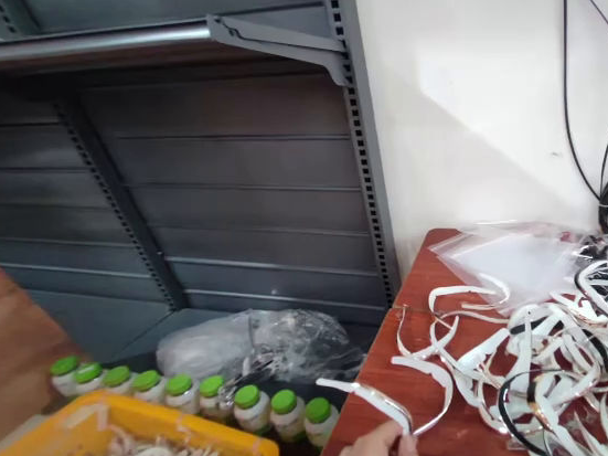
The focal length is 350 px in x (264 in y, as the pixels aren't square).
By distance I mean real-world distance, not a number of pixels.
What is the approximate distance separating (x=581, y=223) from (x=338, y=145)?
55.2 cm

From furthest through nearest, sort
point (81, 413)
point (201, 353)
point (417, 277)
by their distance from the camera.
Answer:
point (201, 353)
point (81, 413)
point (417, 277)

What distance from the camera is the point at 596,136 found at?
18.31 inches

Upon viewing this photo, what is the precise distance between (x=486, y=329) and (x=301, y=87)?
63.1cm

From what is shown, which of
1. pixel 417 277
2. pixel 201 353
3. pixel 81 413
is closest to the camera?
pixel 417 277

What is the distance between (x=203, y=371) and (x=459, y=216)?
0.772m

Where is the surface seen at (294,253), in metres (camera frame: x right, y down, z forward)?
(-0.016, 0.084, 1.034)

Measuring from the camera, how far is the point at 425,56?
0.525 meters

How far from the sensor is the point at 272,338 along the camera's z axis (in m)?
1.044

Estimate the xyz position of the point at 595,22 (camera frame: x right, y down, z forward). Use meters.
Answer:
(0.414, -0.400, 0.353)

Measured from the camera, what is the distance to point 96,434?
939 mm

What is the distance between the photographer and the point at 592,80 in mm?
413

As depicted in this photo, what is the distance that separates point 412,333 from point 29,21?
105.8 cm

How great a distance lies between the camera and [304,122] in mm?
725

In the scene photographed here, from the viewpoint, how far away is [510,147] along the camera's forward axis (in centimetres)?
55.6

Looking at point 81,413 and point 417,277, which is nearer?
point 417,277

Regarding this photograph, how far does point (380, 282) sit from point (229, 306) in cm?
58.2

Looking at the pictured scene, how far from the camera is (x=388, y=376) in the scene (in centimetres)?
44.5

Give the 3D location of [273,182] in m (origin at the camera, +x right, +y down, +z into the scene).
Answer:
(-0.069, -0.149, 0.900)

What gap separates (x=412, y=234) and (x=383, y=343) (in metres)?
0.388

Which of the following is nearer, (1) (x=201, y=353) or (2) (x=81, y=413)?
(2) (x=81, y=413)

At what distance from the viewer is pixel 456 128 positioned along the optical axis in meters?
0.587
